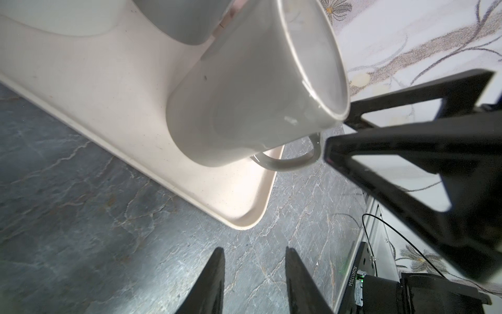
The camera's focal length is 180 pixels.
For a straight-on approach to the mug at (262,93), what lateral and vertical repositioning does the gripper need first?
right 0.1 inches, then up 3.0 inches
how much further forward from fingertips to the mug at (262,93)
about 0.6 inches
